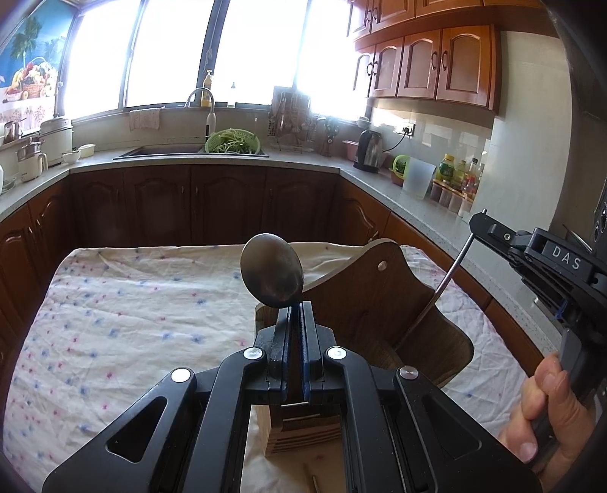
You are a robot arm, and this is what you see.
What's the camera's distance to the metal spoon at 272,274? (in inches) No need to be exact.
~4 in
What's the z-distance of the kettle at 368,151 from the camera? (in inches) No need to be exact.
~45 in
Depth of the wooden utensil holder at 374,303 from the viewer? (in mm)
~144 mm
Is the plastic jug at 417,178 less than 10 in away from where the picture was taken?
no
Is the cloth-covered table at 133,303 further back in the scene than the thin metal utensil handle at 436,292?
yes
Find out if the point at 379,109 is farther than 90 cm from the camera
yes
